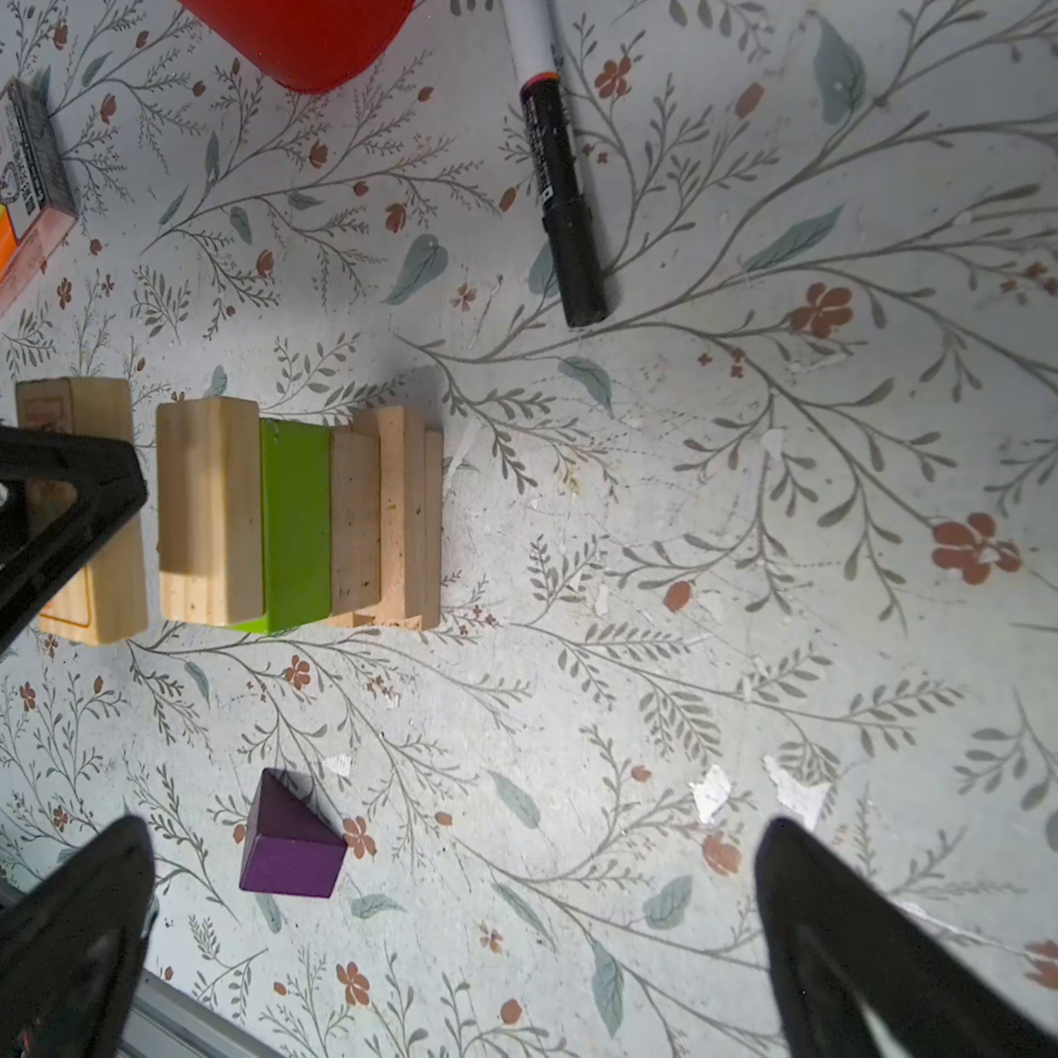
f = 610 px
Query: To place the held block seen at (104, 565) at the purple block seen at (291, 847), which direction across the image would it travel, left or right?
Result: right
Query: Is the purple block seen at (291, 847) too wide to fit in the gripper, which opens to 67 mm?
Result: no
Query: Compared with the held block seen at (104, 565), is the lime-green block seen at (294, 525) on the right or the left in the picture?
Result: right
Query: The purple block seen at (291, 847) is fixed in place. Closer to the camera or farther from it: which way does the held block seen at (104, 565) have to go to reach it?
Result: farther
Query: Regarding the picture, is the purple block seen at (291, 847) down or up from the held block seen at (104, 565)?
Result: down
